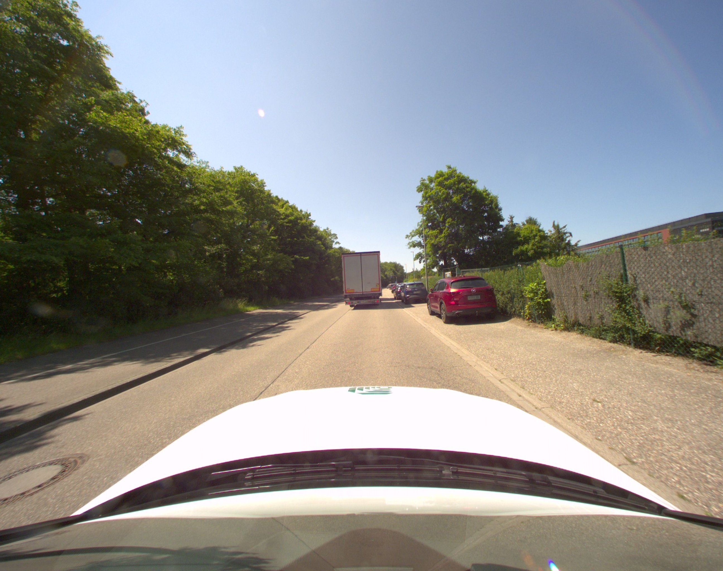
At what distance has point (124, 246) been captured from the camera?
9733mm

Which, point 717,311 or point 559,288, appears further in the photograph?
point 559,288

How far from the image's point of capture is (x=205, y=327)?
39.6ft

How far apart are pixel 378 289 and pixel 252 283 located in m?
16.5

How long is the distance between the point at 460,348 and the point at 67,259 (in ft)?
38.2

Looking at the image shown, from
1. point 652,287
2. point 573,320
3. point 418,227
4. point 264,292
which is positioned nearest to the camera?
point 652,287

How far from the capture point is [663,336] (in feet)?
14.6

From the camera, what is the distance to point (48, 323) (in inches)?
398

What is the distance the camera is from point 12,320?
9.43m

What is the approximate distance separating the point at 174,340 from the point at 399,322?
26.2 feet

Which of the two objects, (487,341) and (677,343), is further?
(487,341)

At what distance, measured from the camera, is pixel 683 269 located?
393cm

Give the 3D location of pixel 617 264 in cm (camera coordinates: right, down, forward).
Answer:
(465, -36, 502)

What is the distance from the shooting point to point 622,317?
4935mm

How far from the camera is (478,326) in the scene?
8.49 m

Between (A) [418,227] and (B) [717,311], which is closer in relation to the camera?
(B) [717,311]

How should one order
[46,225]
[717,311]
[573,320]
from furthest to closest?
[46,225] → [573,320] → [717,311]

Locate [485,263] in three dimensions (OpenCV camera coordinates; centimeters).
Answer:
(1386, -235, 3144)

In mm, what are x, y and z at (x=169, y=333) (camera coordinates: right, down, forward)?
(-7728, 1914, 10617)

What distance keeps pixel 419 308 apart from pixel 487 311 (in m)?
7.12

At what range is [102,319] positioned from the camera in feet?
39.6

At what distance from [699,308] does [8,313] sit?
17808 mm

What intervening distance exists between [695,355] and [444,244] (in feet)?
93.0
